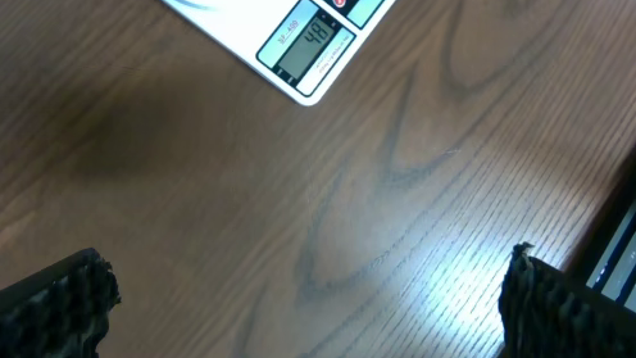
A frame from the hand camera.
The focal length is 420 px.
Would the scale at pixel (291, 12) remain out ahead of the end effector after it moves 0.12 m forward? yes
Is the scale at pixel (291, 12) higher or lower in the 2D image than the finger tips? higher
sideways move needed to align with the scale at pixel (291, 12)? 0.017 m left
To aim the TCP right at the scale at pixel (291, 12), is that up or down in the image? up
